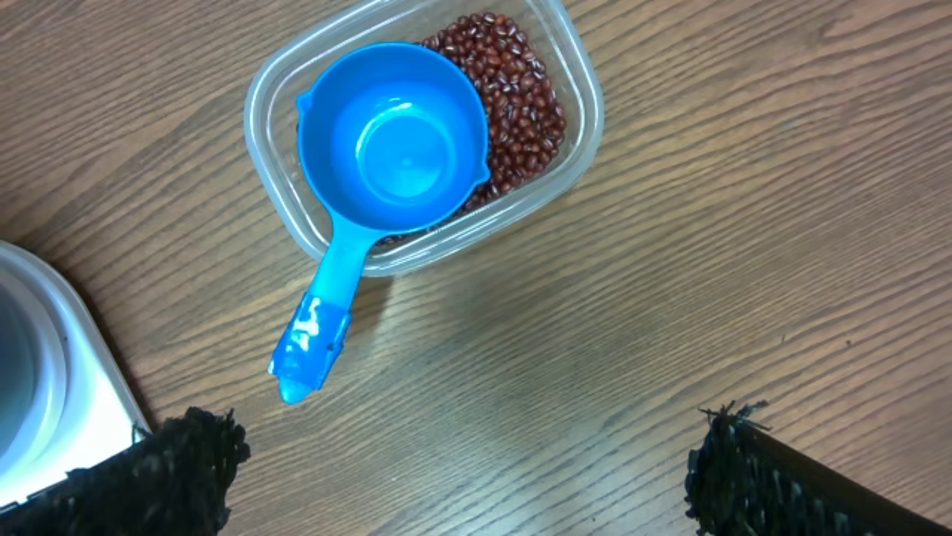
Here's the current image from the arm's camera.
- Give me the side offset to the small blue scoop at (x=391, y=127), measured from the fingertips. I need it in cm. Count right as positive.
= -4.5
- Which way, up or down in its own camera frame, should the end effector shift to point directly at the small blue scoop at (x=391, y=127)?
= up
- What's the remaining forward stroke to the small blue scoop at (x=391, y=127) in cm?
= 19.7
